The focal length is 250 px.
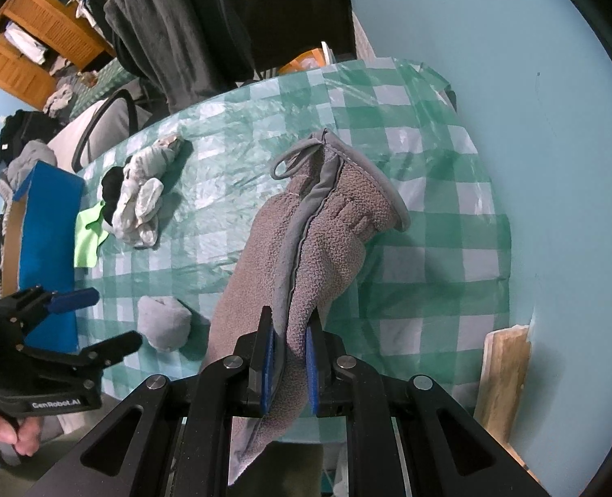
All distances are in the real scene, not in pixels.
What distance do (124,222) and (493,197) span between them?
37.6 cm

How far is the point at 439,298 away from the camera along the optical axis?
182 mm

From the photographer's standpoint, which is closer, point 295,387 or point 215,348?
point 295,387

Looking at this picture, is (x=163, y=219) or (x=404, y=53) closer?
(x=163, y=219)

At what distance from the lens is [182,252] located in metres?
0.24

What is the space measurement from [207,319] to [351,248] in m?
0.17

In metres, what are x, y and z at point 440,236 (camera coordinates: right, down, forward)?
(0.113, -0.010, 0.189)

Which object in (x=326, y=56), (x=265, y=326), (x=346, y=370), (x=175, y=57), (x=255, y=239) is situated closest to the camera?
(x=346, y=370)

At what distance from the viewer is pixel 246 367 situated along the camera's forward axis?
0.07 metres

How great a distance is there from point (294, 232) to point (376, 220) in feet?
0.14

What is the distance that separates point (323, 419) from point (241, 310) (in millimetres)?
134

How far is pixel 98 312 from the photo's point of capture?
0.26m

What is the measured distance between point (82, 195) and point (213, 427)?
0.47 m

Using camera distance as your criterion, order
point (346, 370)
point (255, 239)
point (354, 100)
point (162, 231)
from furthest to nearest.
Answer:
point (162, 231), point (354, 100), point (255, 239), point (346, 370)

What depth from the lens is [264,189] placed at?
229mm

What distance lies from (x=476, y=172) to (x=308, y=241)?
18.4cm

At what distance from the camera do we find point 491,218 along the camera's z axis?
0.18 meters

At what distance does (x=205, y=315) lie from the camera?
0.22 metres

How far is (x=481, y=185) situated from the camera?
0.18 m

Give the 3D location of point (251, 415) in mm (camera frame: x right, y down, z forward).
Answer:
(-15, 50, 62)

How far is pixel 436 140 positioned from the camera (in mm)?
198

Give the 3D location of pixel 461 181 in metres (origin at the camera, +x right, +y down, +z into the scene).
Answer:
(0.142, -0.060, 0.190)

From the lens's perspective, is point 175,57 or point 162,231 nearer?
point 162,231
